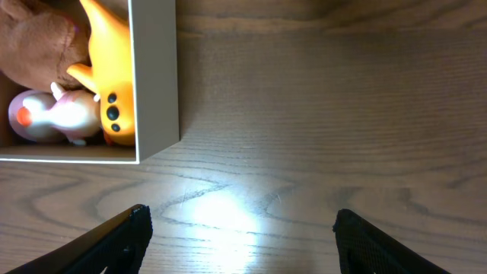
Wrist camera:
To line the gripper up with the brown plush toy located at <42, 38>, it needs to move 18.5 centimetres left.
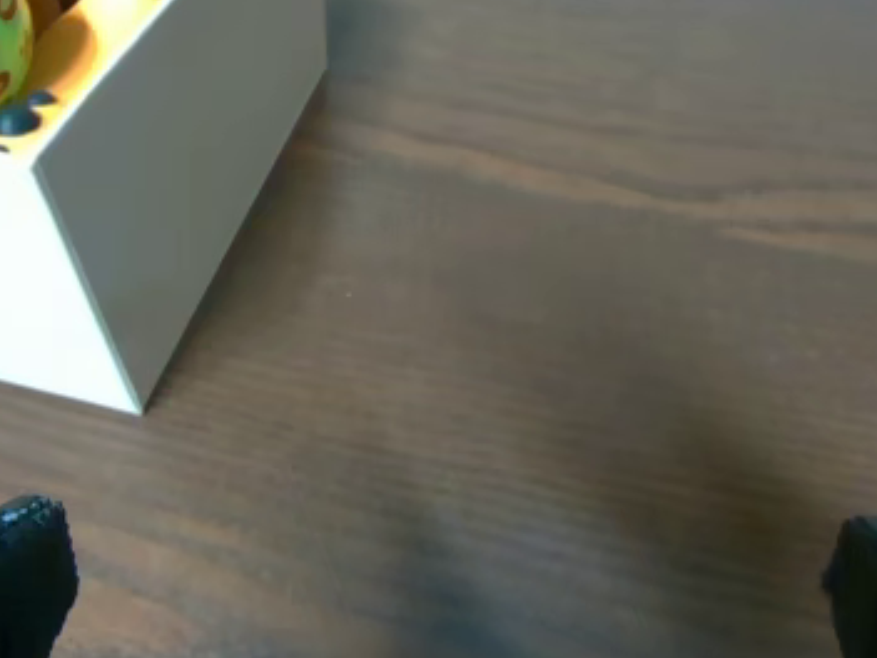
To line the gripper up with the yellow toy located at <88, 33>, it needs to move 11.7 centimetres left.
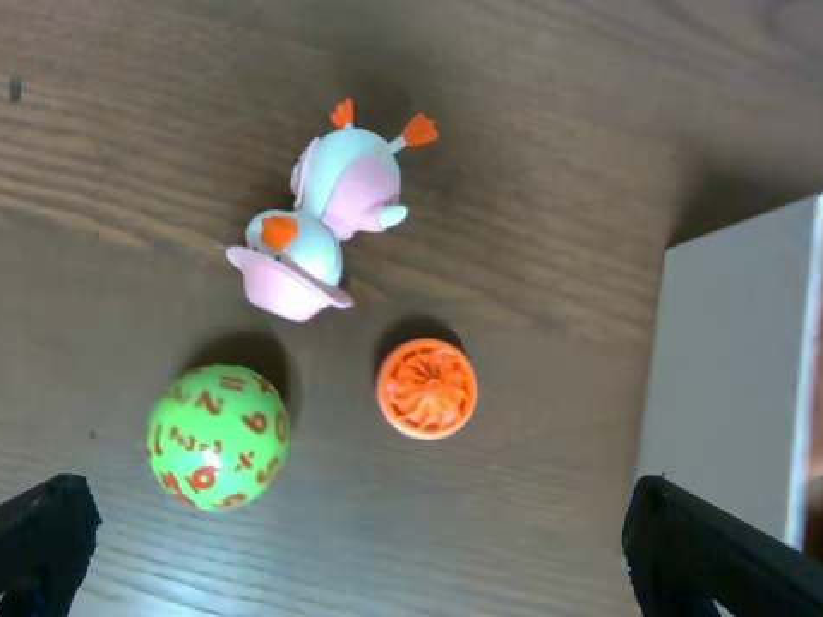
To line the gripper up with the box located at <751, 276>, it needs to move 19.3 centimetres right.
